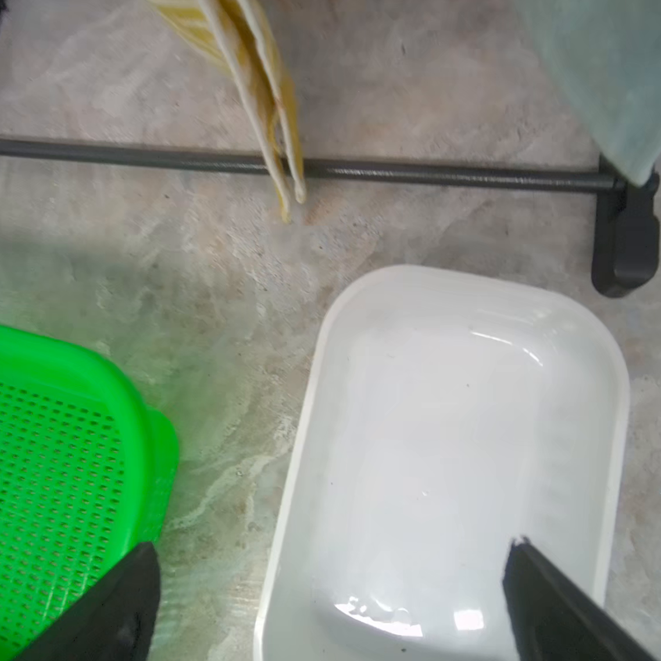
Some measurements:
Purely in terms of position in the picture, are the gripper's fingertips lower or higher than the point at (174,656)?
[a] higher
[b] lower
[a] higher
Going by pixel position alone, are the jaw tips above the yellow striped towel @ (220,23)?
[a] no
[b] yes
[a] no
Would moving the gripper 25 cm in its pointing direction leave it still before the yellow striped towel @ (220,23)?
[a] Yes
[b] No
[b] No
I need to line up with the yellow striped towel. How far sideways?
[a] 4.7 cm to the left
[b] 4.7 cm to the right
[a] 4.7 cm to the left
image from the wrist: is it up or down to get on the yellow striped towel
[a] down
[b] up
[b] up
